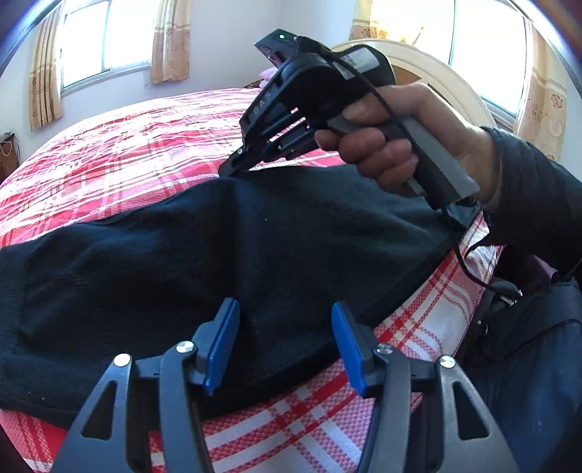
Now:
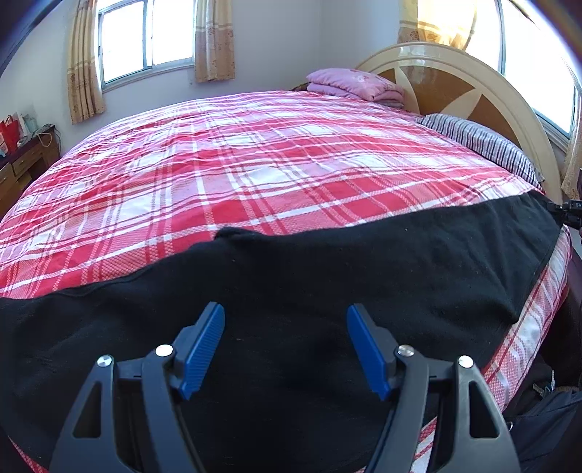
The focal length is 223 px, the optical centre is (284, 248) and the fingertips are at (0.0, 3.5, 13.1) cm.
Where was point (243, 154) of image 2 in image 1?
[222, 133]
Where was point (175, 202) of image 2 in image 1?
[177, 162]
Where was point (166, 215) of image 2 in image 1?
[172, 171]
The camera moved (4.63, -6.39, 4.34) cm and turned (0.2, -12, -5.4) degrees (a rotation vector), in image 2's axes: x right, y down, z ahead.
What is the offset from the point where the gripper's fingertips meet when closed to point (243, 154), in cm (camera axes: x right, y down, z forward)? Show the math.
Same point in image 1: (222, 133)
Lens distortion: too large to triangulate
Estimated depth ≈ 30.6 cm
Right of the camera ≈ -6.0 cm
Down from the camera ≈ -13.8 cm
From the fingertips = (right, down, depth) - fingertips = (-6.0, -13.8, 30.6) - (0.0, 3.5, 13.1) = (-6.0, -17.3, 17.5) cm
Would closing now pinch that exact spot? no
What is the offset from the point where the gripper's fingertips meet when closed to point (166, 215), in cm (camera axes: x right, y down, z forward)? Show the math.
Same point in image 1: (172, 171)
Lens distortion: large, but it mostly cancels out here
With the camera's turn undone = (172, 171) rotated by (-0.2, 12, 5.4) degrees = (233, 170)
Parallax in x = 233 - 166 = 67 px
Pixels from centre = 233 - 284 = -51 px
Depth = (focal length × move right - pixels from centre × move ahead) / parallax = (223 × 4.63 - (-51) × 4.34) / 67 = (1032.49 - (-221.34)) / 67 = 1253.83 / 67 = 18.7 cm
Right of the camera ≈ -11.0 cm
Down from the camera ≈ -3.1 cm
From the fingertips = (right, down, depth) - fingertips = (-11.0, -3.1, 18.7) - (0.0, 3.5, 13.1) = (-11.0, -6.6, 5.6) cm
Would closing now pinch that exact spot? no
